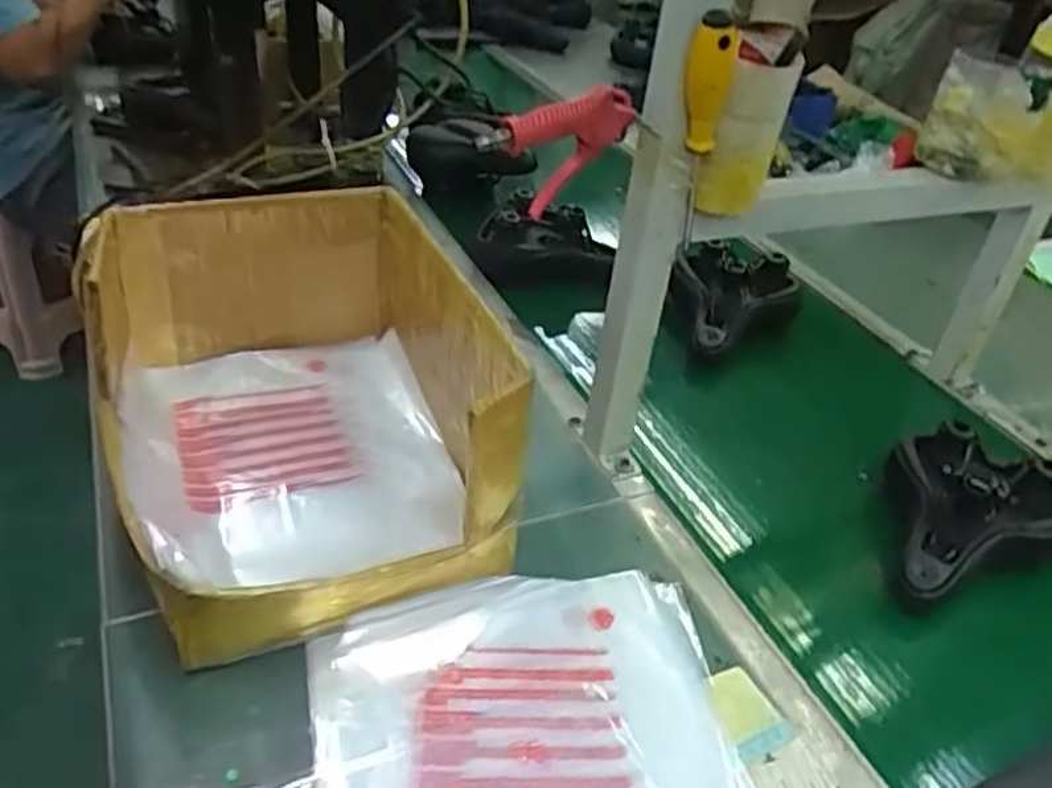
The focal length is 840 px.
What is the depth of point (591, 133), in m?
0.71
